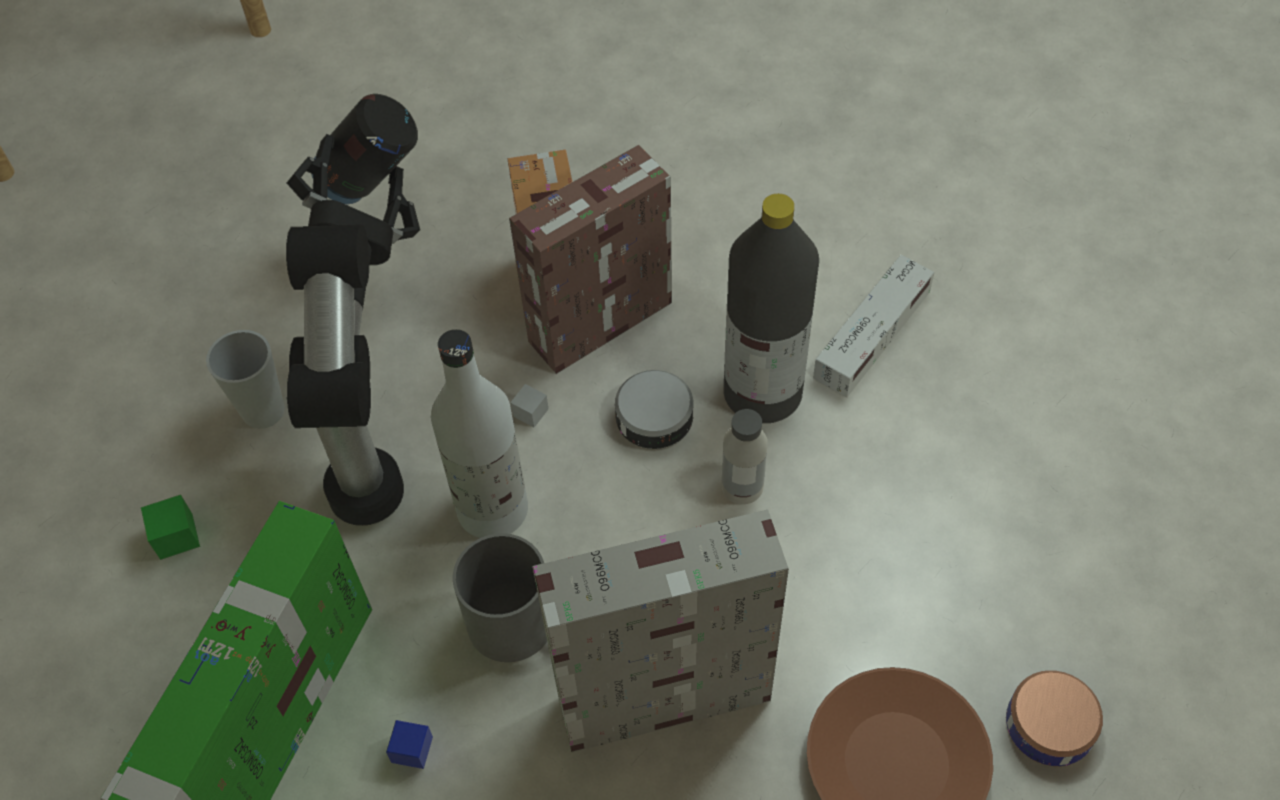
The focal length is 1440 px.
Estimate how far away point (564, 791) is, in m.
1.36
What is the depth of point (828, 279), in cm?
168.1
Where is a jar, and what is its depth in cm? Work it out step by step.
Position in the image: (368, 147)
Edge pixels: (327, 186), (403, 106)
Size in the image = sqrt((403 - 327)^2 + (186 - 106)^2) = 110 px
True size: about 12.2 cm
Depth = focal length * true size / size in the image = 1440 * 12.2 / 110 = 159.7 cm
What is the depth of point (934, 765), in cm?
136.0
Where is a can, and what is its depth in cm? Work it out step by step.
Position in the image: (654, 409)
Edge pixels: (615, 409), (693, 409)
Size in the image = 693 - 615 = 78 px
True size: about 8.4 cm
Depth = focal length * true size / size in the image = 1440 * 8.4 / 78 = 155.1 cm
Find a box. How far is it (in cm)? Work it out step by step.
Position in the image: (595, 257)
Edge pixels: (522, 301), (670, 217)
Size in the image = sqrt((670 - 522)^2 + (301 - 217)^2) = 170 px
True size: about 18.3 cm
Depth = focal length * true size / size in the image = 1440 * 18.3 / 170 = 155.0 cm
